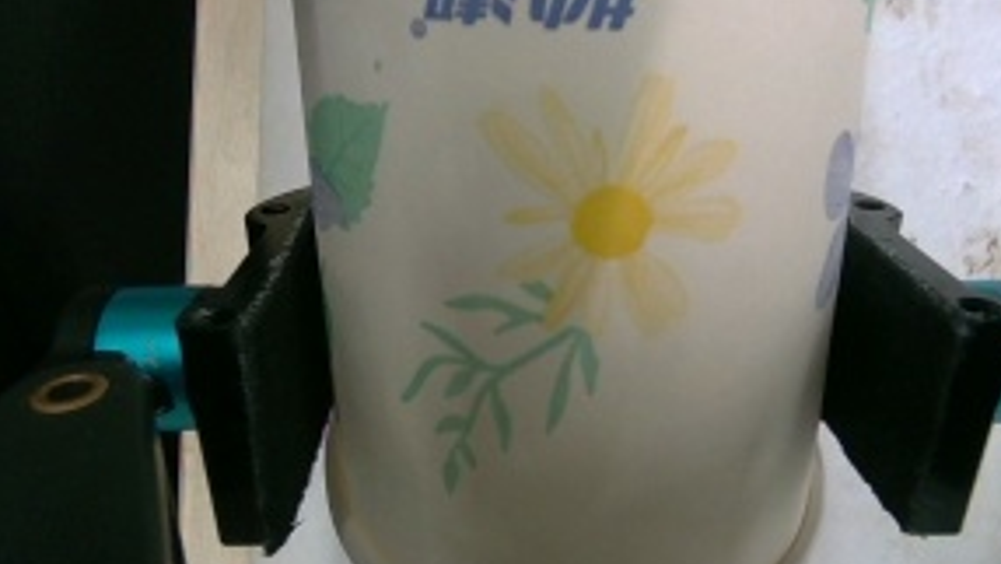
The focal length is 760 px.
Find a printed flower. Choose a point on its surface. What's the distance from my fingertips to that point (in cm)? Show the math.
Where the fingertips would meet: at (563, 323), depth ≈ 11.2 cm
Printed flower: at (624, 201), depth ≈ 6.9 cm
Ahead = object depth − fingertip depth = 6.9 − 11.2 = -4.3 cm
Right of the fingertips ≈ 0.2 cm
Down from the fingertips ≈ -1.4 cm
Total distance = √(ahead² + right² + down²) = √((-4.3)² + 0.2² + (-1.4)²) = 4.5 cm
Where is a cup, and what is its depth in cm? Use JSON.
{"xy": [582, 22], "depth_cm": 6.4}
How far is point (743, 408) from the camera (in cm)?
8.1
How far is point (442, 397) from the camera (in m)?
0.08
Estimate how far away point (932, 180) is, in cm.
18.8
